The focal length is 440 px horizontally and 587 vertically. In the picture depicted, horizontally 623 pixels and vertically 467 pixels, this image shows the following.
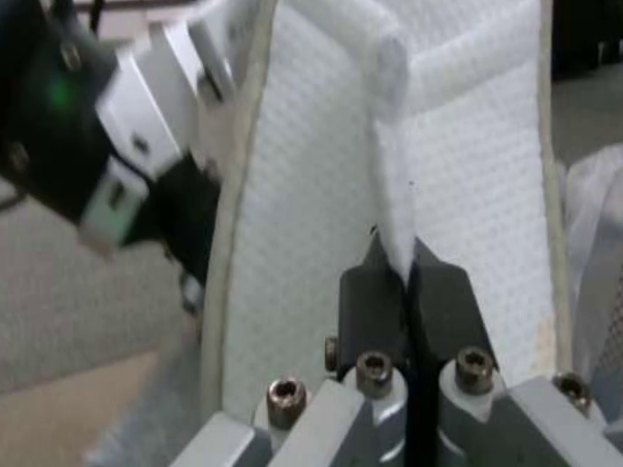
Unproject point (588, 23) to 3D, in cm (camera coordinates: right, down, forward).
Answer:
(122.1, -69.9, 181.2)

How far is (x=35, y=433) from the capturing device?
66.2 centimetres

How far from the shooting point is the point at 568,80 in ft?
6.026

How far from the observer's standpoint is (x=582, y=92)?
1675 mm

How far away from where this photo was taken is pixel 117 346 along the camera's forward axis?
80.4 centimetres

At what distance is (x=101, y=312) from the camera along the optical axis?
0.896m

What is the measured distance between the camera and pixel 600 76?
1.837 metres

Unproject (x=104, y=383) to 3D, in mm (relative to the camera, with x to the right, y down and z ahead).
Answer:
(-333, 183, 730)

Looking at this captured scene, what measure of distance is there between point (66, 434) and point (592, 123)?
1.581 m

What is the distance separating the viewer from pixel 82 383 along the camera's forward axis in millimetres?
742

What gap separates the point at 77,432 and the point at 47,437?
42mm

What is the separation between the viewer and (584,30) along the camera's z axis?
1821 mm

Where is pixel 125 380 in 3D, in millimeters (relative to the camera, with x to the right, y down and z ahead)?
(-296, 178, 722)

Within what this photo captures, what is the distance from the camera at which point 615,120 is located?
1379 mm
